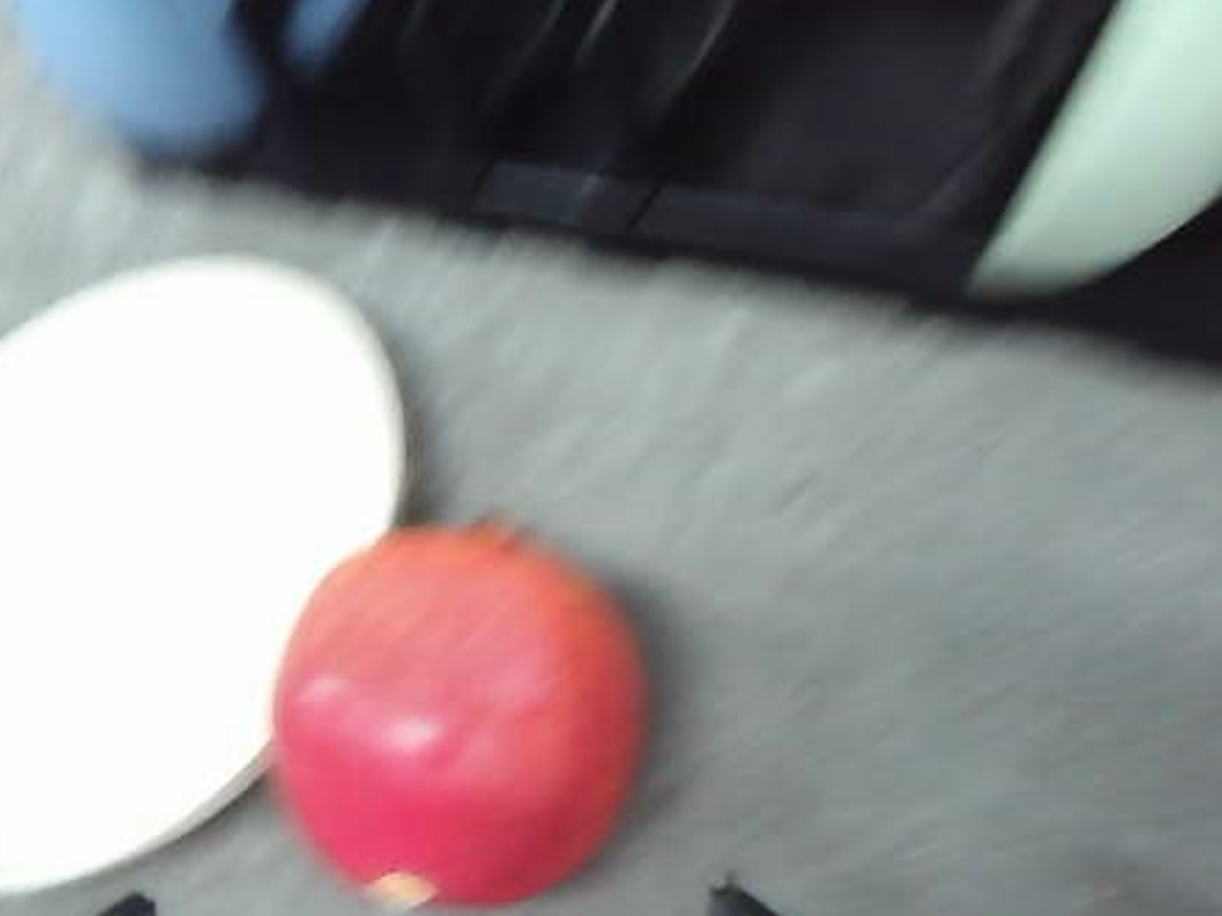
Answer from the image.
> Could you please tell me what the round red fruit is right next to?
The round red fruit is right next to a white plate.
> For the log: distance between the pomegranate near (460, 716) and the white plate near (82, 563), in m? Round it.
0.20 m
> Planning a pinch grasp: is the pomegranate near (460, 716) narrower than the 0.04 m finger gap? Answer yes or no.
no
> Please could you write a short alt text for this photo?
Blurry view of a red fruit, white plate and black rack
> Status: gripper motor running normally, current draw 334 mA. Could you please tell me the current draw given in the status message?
The current draw is 334 mA.
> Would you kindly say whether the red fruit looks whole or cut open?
The red fruit looks whole.
